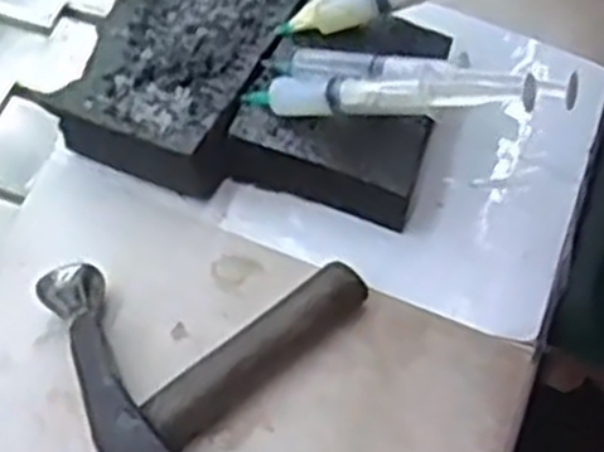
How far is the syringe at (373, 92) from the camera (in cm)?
43.0
